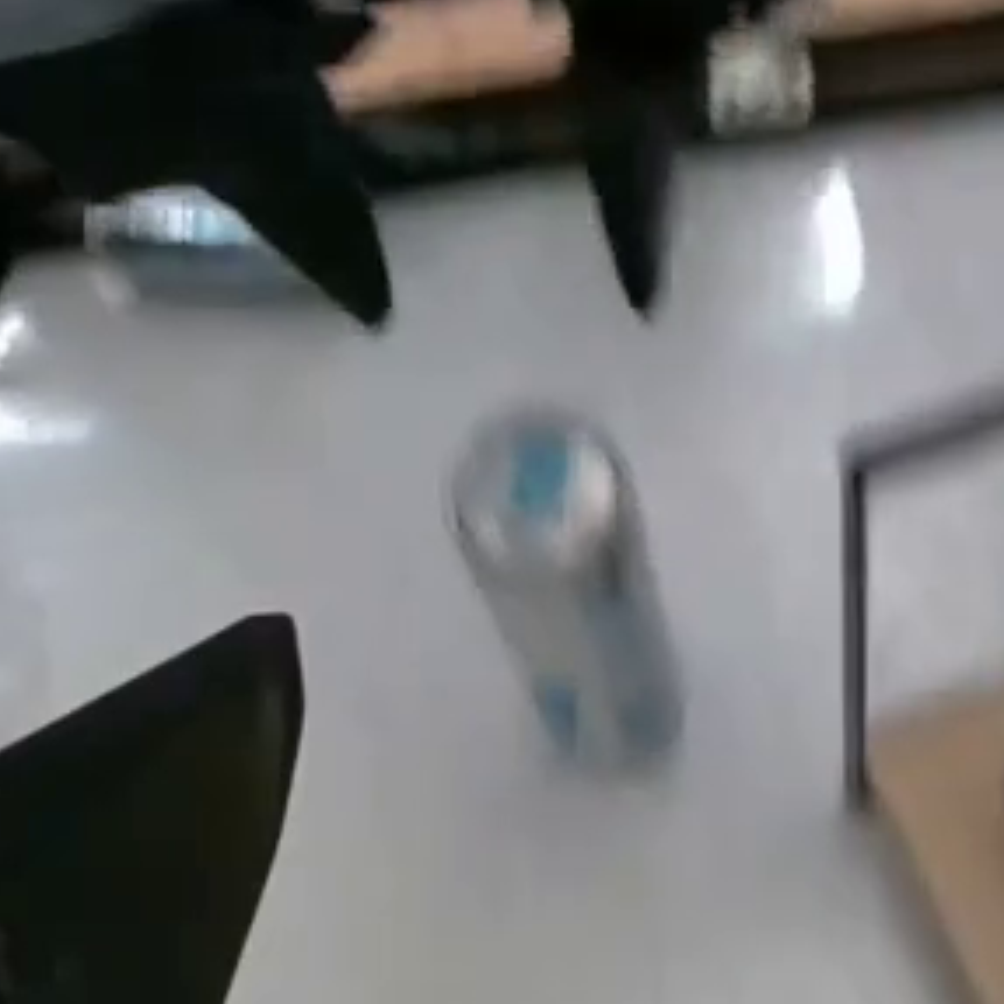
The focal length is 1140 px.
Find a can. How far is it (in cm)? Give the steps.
Pixel: (543, 512)
Endpoints: (490, 613), (647, 566)
Size in the image = √((647 − 490)² + (613 − 566)²) = 164 px
Actual size ≈ 4.7 cm
Distance = focal length × actual size ÷ size in the image = 1140 × 4.7 ÷ 164 = 32.7 cm
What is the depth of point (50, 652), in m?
0.475
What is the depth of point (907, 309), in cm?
49.3
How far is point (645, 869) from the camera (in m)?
0.374
